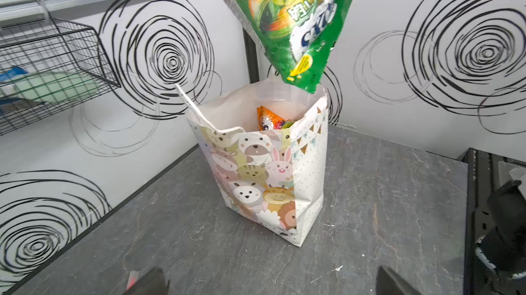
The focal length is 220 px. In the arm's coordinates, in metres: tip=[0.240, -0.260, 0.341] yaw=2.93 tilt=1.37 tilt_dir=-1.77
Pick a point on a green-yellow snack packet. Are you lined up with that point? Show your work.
Green-yellow snack packet: pixel (286, 2)
Where the gripper would land if lowered straight down: below the image
Gap right in the image: about 0.019 m
Gap up in the image: about 0.175 m
Image right, in the arm's axes = (cos(yaw), sin(yaw)) = (cos(2.93), sin(2.93)) = (-0.978, 0.210)
Image up, in the arm's axes = (-sin(yaw), cos(yaw)) = (-0.210, -0.978)
Move = gap right * image right + gap up * image up = 0.019 * (-0.978, 0.210) + 0.175 * (-0.210, -0.978) = (-0.055, -0.167) m
Goal = tip + move = (0.240, -0.260) + (-0.055, -0.167) = (0.185, -0.427) m
Distance to move = sqrt((-0.055)^2 + (-0.167)^2) = 0.176 m
Lined up (within 0.02 m)? 0.176 >= 0.02, so no
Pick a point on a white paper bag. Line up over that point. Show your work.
White paper bag: pixel (268, 165)
Where the gripper would land if lowered straight down: below the image
Gap right in the image: about -0.015 m
Gap up in the image: about 0.205 m
Image right, in the arm's axes = (cos(yaw), sin(yaw)) = (cos(2.93), sin(2.93)) = (-0.978, 0.210)
Image up, in the arm's axes = (-sin(yaw), cos(yaw)) = (-0.210, -0.978)
Move = gap right * image right + gap up * image up = -0.015 * (-0.978, 0.210) + 0.205 * (-0.210, -0.978) = (-0.028, -0.204) m
Goal = tip + move = (0.240, -0.260) + (-0.028, -0.204) = (0.212, -0.464) m
Distance to move = sqrt((-0.028)^2 + (-0.204)^2) = 0.206 m
Lined up before moving (within 0.02 m)? 0.206 >= 0.02, so no
